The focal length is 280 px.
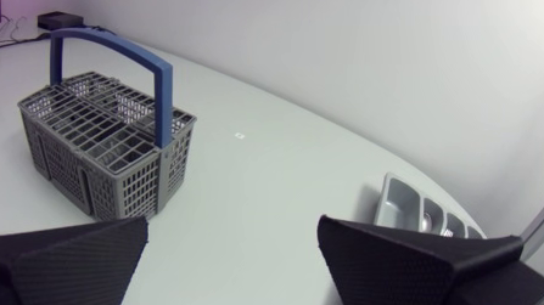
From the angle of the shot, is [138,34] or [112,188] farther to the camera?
[138,34]

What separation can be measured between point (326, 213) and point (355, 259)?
381 millimetres

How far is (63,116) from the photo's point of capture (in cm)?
26.8

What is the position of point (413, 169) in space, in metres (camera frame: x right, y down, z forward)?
(0.392, 0.046, 0.694)

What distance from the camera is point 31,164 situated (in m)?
0.316

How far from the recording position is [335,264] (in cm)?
9.8

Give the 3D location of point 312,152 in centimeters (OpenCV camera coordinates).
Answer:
(8.7, 0.0, 59.5)

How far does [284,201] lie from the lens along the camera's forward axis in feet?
1.463

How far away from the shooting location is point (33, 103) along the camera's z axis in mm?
263

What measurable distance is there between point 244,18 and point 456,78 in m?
0.604

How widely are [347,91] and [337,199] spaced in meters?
0.346

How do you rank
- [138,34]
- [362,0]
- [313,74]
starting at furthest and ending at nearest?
[138,34], [313,74], [362,0]

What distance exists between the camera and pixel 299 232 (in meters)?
0.402

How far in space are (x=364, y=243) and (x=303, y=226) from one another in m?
0.347

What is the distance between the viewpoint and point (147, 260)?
287mm

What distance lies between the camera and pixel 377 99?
696 mm

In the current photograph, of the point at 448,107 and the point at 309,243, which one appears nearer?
the point at 309,243

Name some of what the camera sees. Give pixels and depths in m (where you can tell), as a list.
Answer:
- cutlery basket (107, 147): 0.259 m
- drawer organizer (392, 191)
